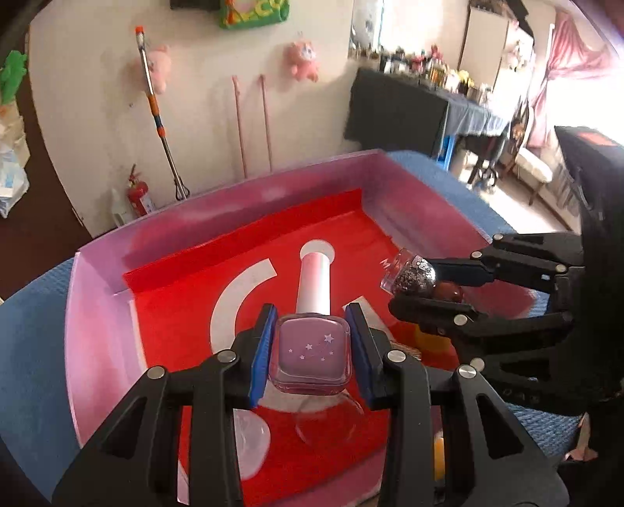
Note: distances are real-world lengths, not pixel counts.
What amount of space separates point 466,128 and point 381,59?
0.654m

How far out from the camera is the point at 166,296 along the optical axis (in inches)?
7.19

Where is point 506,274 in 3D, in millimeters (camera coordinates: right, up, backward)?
(123, -16, -114)

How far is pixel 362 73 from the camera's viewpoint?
1143 mm

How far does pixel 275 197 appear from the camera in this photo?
0.684ft

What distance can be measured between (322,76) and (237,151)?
662 mm

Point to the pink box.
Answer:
[93,312]

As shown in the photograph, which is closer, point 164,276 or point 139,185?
point 164,276

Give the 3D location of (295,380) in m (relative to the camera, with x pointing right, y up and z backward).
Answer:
(-0.005, -0.050, -0.081)

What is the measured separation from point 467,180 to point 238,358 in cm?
230.6

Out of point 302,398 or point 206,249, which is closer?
point 302,398

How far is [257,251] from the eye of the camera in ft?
0.720

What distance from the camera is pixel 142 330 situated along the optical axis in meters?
0.160

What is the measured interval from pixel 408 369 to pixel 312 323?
0.046 metres

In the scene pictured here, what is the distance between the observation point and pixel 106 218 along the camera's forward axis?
1.020 meters

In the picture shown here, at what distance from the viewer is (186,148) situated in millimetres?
1050

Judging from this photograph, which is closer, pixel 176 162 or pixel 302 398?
pixel 302 398

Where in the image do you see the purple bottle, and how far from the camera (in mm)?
[311,357], 88 mm

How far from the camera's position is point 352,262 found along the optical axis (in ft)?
0.722
